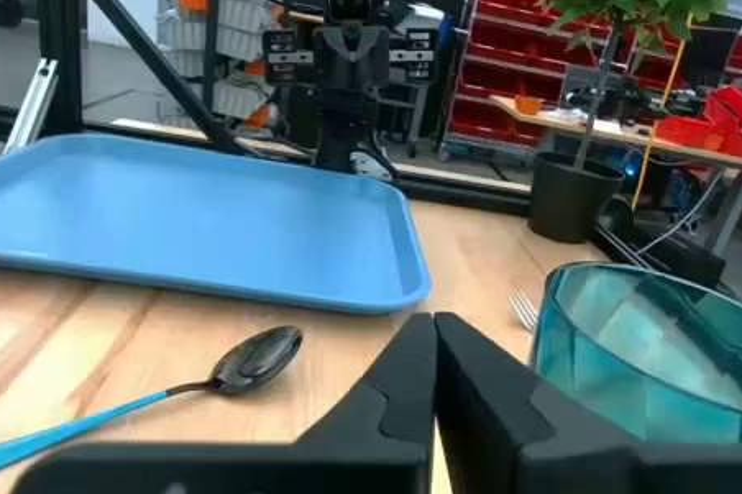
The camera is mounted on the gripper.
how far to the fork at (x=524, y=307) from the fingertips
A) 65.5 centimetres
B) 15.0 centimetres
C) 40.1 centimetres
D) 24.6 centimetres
C
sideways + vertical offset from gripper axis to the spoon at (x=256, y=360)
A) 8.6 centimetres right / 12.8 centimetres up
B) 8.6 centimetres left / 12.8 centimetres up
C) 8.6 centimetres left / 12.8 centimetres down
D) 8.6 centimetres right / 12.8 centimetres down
C
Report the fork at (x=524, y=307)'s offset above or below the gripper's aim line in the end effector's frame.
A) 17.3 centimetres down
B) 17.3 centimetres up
A
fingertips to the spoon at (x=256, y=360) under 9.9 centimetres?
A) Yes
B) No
B
